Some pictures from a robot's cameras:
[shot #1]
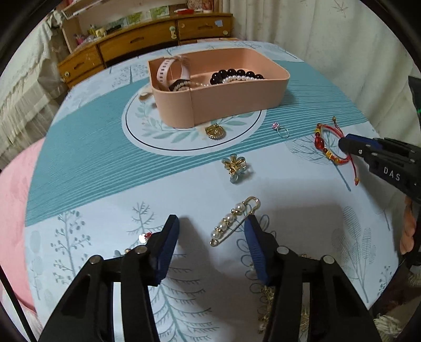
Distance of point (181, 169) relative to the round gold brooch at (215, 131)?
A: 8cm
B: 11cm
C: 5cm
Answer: C
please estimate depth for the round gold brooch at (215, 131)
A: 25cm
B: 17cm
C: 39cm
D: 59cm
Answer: B
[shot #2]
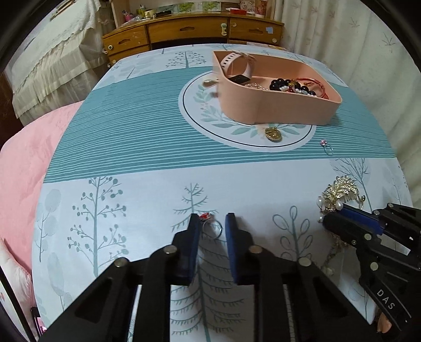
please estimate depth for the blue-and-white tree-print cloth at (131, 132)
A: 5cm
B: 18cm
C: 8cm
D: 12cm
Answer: B
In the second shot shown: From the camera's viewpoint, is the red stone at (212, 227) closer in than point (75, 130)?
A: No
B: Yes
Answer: B
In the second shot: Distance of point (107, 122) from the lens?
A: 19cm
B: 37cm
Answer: A
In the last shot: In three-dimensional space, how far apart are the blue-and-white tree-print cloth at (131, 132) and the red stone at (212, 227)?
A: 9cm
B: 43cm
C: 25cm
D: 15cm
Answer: D
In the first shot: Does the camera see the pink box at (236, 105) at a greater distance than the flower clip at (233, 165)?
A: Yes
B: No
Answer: A
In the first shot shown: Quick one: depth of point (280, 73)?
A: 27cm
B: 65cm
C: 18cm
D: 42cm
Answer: C
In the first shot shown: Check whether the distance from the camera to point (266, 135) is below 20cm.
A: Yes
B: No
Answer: A
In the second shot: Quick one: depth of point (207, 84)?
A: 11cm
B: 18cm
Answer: B
